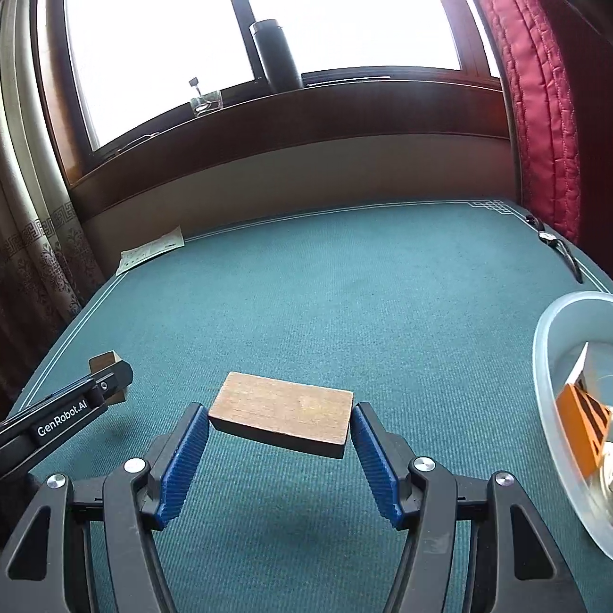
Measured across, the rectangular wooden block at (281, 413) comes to 2.8 cm.
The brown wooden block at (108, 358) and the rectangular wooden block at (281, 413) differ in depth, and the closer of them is the rectangular wooden block.
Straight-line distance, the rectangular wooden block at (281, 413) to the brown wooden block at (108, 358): 15.1 cm.
